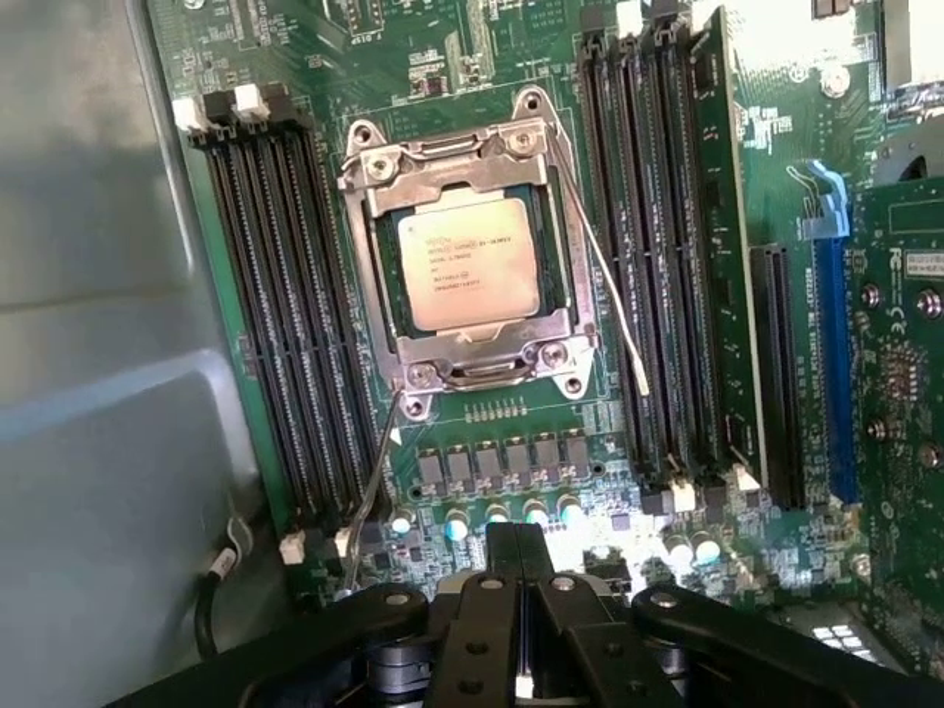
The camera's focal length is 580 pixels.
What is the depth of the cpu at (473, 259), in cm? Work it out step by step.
True span: about 4.4 cm
Endpoints: (403, 271), (534, 249)
Span in pixels = sqrt((534 - 403)^2 + (271 - 249)^2) = 133 px
Depth = focal length * true span / span in pixels = 580 * 4.4 / 133 = 19.2 cm
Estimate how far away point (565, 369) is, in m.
0.197
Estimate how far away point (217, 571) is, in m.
0.188
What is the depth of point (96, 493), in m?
0.141
